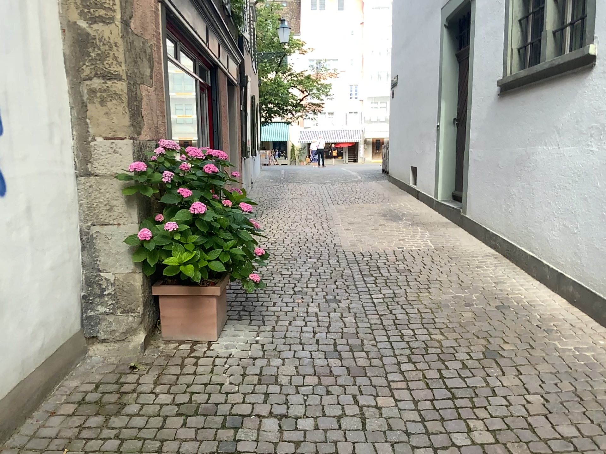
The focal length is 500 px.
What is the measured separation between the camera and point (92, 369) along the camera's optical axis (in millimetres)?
2990

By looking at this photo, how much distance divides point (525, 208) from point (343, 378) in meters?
2.86

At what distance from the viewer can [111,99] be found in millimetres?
2973

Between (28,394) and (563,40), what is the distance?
14.5 feet

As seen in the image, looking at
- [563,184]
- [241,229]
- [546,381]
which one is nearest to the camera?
[546,381]

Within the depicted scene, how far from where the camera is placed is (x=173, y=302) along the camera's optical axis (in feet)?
11.2

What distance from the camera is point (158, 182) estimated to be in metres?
3.12

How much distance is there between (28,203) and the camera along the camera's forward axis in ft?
8.19

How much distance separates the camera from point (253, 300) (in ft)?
13.5

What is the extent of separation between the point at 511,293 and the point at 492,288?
0.56ft

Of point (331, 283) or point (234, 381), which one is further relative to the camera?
point (331, 283)

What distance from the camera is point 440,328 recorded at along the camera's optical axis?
11.7ft

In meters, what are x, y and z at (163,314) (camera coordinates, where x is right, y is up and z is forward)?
(-0.91, -0.59, 3.40)

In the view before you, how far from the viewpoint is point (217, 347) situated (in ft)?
10.8

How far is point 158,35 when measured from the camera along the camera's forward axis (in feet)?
11.6

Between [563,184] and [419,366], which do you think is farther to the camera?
[563,184]

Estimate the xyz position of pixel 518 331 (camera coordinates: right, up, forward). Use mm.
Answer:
(1505, -710, 3443)

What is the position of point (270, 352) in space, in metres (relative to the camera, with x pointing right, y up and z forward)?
(-0.18, -0.80, 3.23)

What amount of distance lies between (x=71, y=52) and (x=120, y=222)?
1.02 m

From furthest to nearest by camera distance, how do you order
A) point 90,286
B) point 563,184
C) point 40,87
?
point 563,184
point 90,286
point 40,87

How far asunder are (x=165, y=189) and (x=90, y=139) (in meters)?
0.52

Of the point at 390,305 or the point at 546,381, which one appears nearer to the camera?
the point at 546,381

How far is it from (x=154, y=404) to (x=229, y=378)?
454 mm
